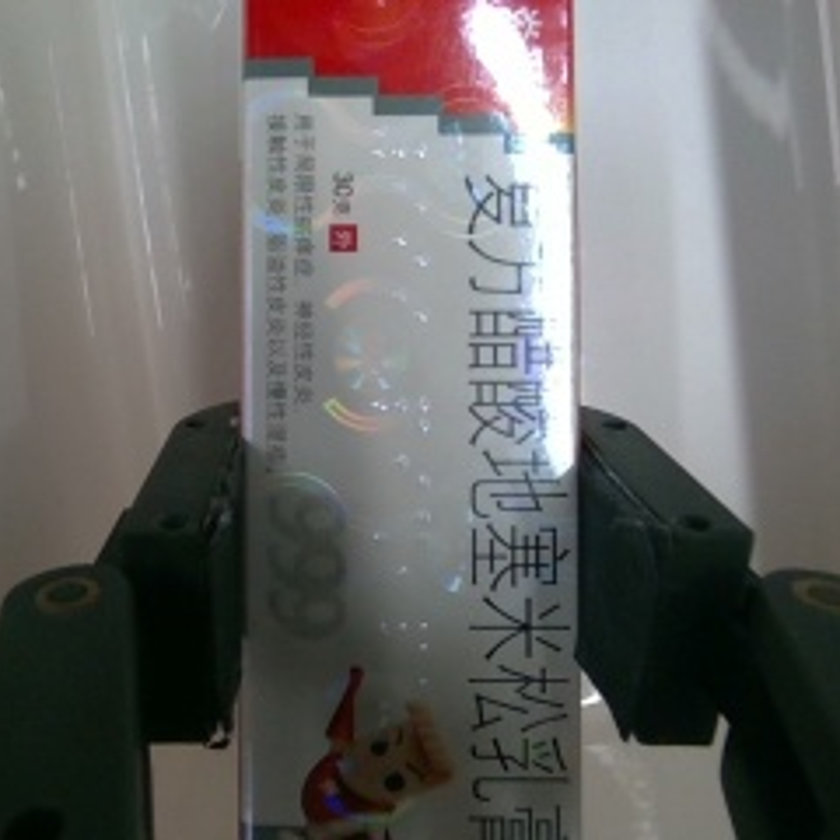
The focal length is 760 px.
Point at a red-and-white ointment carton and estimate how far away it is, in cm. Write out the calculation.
Pixel: (411, 288)
Edge pixels: (243, 420), (575, 420)
Apparent size = 575 - 243 = 332 px
Physical size: about 3.8 cm
Depth = focal length * physical size / apparent size = 760 * 3.8 / 332 = 8.7 cm
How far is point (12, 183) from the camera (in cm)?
17.0
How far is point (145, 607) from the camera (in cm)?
7.4
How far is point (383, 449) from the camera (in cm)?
8.8
